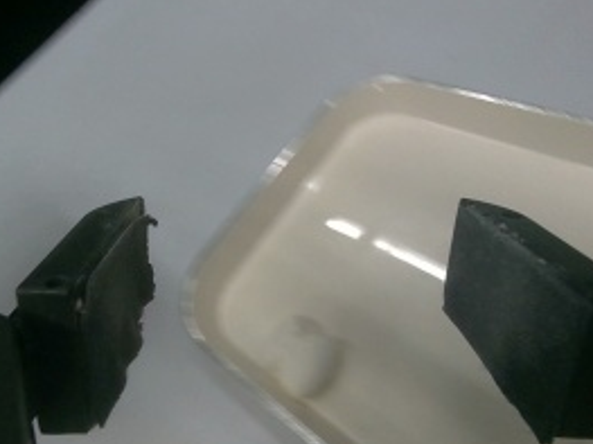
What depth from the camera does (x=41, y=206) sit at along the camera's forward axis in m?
0.300

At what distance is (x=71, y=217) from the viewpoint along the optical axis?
0.931ft

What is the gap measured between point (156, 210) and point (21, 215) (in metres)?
0.109

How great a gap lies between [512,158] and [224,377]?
0.488ft

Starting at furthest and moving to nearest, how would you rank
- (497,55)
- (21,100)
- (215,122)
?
1. (21,100)
2. (215,122)
3. (497,55)

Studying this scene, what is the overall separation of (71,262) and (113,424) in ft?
0.525

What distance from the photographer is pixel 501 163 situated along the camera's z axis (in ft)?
0.693

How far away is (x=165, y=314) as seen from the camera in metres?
0.225

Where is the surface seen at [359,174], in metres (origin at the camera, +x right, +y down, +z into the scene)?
(0.029, -0.022, 0.231)

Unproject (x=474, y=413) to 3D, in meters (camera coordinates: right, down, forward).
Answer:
(0.057, 0.061, 0.165)

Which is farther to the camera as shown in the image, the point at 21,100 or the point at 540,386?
the point at 21,100

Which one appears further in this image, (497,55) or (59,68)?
(59,68)

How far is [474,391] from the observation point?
0.168 meters

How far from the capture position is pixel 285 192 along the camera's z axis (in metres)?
0.230

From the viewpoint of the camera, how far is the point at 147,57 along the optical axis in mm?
355

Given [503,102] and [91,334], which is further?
[503,102]

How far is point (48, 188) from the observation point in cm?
30.7

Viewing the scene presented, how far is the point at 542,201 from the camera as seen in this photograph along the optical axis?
19.7 cm

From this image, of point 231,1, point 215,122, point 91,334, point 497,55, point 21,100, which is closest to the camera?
point 91,334

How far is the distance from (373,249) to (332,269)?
1.9 centimetres

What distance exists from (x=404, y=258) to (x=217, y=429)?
9.9cm

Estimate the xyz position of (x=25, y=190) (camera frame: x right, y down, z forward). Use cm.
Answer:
(-18.3, -2.1, 31.4)

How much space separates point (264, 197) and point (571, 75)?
0.479 feet
